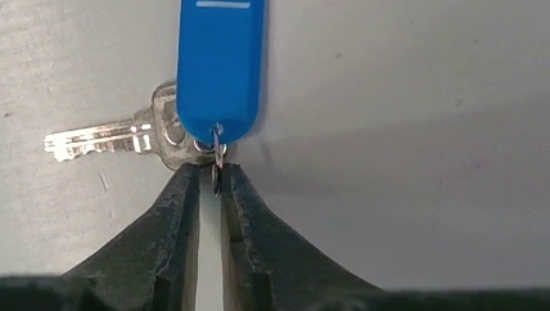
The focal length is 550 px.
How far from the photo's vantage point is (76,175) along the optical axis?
0.155 meters

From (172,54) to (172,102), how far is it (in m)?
0.013

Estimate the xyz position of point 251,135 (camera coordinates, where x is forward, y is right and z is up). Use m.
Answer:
(0.151, -0.007, 0.006)

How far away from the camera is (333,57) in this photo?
0.481 ft

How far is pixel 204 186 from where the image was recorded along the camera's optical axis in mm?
153

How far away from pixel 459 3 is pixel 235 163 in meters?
0.071

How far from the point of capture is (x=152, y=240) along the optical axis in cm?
9.2

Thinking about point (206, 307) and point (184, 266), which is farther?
point (206, 307)

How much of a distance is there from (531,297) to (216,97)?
4.63 inches

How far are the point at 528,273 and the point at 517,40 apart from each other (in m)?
0.061

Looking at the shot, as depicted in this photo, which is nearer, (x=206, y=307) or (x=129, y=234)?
(x=129, y=234)

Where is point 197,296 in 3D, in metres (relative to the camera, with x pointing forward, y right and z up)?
(0.159, -0.022, -0.040)

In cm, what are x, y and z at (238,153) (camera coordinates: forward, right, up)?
(15.2, -1.0, 0.1)

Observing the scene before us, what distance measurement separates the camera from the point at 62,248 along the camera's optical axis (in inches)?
6.28

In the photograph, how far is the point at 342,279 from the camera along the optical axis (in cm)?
8.0

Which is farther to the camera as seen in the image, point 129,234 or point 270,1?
point 270,1

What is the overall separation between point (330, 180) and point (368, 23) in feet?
0.140

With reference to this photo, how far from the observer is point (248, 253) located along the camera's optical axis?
0.088 metres

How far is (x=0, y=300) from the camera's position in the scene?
1.27 inches

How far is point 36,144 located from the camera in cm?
15.4
